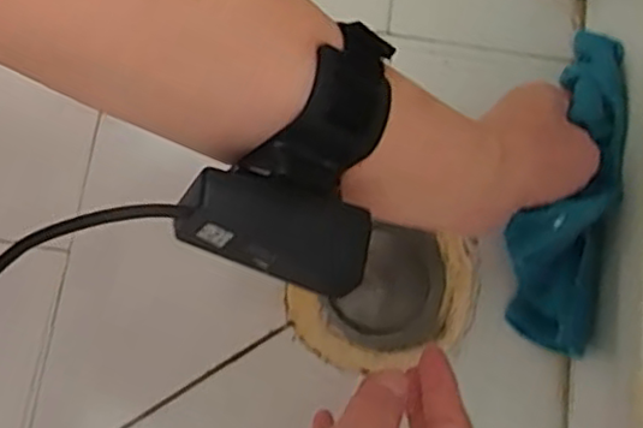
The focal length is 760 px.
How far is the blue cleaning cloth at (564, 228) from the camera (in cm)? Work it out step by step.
Edges: (601, 33), (537, 345)
Physical size ~ 16.2 cm
Size in pixels = sqrt((601 - 537)**2 + (345 - 33)**2) = 318 px
Depth = focal length * physical size / size in pixels = 760 * 16.2 / 318 = 38.7 cm
